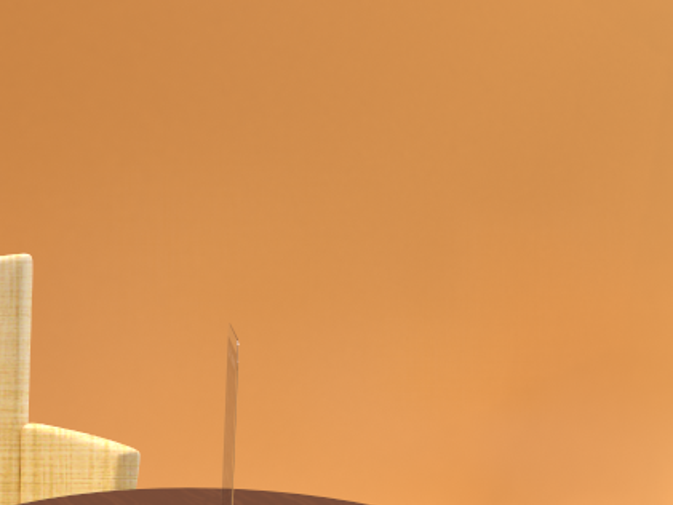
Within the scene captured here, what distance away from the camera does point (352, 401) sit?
391cm

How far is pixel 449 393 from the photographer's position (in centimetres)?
405

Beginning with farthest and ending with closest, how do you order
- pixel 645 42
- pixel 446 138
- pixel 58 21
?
pixel 645 42 > pixel 446 138 > pixel 58 21

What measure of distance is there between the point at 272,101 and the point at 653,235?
1311 mm

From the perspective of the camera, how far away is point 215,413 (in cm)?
373

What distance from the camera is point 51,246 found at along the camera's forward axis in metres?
3.49

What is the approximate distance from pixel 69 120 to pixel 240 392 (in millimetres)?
851

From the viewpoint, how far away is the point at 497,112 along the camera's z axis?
13.2 feet

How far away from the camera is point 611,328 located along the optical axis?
4.27m

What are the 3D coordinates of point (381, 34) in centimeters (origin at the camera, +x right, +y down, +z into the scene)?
(12, -59, 384)

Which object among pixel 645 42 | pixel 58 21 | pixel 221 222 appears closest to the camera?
pixel 58 21

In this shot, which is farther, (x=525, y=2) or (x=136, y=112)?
(x=525, y=2)

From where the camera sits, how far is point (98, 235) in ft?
11.6

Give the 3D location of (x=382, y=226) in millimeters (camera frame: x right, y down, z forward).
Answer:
(126, -72, 3897)

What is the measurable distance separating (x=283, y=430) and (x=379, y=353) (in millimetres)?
348

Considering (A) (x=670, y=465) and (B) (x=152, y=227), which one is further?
(A) (x=670, y=465)

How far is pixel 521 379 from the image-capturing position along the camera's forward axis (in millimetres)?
4152

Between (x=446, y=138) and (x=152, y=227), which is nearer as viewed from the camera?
(x=152, y=227)

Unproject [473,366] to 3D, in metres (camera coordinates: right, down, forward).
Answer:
(0.39, 0.33, 4.07)

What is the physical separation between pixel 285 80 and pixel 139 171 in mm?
464

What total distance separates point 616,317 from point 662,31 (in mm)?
858

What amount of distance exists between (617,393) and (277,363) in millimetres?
1139

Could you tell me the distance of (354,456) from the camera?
3928 millimetres
